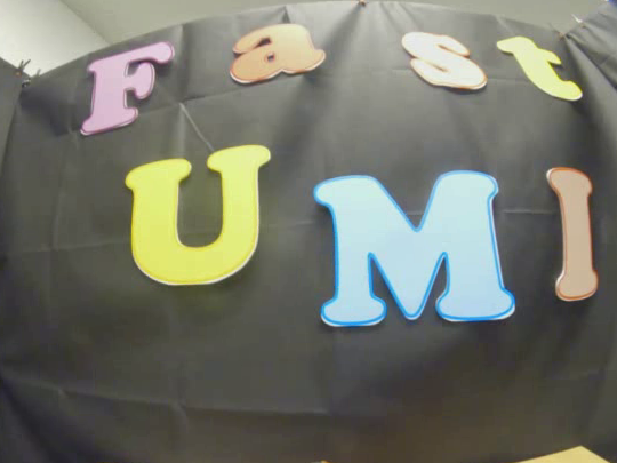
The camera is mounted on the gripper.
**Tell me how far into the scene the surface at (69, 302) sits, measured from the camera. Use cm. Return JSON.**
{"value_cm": 77.6}

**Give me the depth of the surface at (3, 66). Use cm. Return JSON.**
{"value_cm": 100.8}

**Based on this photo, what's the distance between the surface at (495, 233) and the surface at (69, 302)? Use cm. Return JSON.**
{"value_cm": 104.6}

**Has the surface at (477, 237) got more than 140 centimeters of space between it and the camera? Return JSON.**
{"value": false}

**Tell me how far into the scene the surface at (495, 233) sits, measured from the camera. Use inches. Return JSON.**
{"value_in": 29.1}

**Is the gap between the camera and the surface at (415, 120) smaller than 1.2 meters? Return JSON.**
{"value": true}

